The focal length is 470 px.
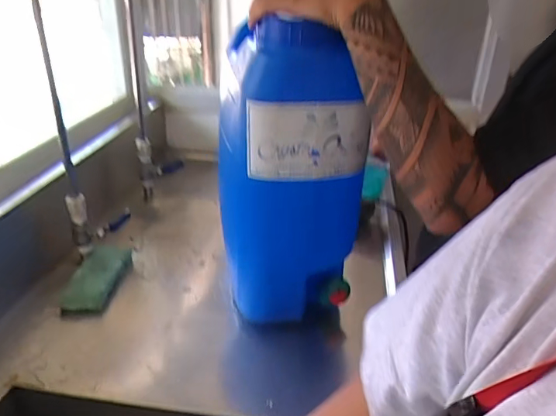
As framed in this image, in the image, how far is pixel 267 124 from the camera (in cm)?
52.1

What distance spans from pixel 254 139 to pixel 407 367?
305 mm

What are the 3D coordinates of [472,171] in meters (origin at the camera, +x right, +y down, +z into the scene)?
(0.185, -0.035, 0.441)

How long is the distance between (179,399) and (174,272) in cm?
27.4

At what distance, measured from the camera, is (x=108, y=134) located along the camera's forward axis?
96.9cm

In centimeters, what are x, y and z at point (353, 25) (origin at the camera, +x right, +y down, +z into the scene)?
(7.5, -18.3, 46.5)

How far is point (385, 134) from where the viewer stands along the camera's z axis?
1.546 ft

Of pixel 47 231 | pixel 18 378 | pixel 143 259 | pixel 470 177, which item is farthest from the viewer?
pixel 143 259

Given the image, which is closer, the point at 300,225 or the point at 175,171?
the point at 300,225

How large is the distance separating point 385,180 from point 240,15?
1695 mm

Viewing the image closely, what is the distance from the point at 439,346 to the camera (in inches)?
12.02

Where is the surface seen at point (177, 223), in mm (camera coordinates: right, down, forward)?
(-208, 32, 964)

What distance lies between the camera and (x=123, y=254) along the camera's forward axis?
0.803 meters

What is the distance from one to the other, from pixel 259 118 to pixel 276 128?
22 millimetres

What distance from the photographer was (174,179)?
105.7cm

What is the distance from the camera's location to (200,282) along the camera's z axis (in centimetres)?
78.3

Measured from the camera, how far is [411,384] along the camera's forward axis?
0.317 metres

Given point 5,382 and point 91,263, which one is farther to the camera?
point 91,263

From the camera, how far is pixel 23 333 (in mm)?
653

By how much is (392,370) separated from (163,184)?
2.633 feet

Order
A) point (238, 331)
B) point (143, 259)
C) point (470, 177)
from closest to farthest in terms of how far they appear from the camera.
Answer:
point (470, 177), point (238, 331), point (143, 259)

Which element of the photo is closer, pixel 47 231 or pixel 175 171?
pixel 47 231

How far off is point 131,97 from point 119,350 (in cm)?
62.6
